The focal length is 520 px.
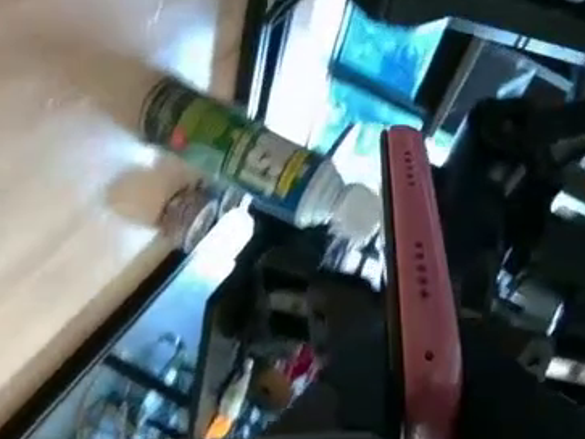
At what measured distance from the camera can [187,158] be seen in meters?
0.46

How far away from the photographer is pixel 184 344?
3393 millimetres

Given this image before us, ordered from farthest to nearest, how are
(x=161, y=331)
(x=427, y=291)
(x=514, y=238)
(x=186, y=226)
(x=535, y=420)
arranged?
1. (x=161, y=331)
2. (x=186, y=226)
3. (x=514, y=238)
4. (x=427, y=291)
5. (x=535, y=420)

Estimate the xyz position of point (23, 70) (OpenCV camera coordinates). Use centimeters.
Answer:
(-15.2, -8.5, 32.8)

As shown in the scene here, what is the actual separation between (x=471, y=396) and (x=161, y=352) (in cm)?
352.6

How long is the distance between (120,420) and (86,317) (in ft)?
10.26

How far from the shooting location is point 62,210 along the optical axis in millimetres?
427

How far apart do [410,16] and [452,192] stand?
0.22 metres

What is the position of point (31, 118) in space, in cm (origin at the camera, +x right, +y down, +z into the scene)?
(-15.9, -6.2, 35.3)

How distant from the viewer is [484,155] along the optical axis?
0.34 meters

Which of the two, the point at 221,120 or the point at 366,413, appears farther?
the point at 221,120

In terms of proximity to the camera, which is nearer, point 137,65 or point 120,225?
point 137,65

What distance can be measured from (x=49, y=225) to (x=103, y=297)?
0.530 ft

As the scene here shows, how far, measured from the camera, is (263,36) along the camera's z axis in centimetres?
56.3

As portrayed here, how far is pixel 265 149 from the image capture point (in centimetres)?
44.1

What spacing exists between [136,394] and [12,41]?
3.30m

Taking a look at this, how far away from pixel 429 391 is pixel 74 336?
54.4 cm

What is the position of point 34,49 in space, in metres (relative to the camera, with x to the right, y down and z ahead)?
(-0.146, -0.097, 0.329)

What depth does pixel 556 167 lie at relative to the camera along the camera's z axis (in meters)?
0.33

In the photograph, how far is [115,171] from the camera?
466 mm

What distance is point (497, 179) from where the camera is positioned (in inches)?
13.00

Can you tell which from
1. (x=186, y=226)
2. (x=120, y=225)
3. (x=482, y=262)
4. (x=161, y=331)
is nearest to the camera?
(x=482, y=262)

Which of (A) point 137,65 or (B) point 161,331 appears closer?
(A) point 137,65
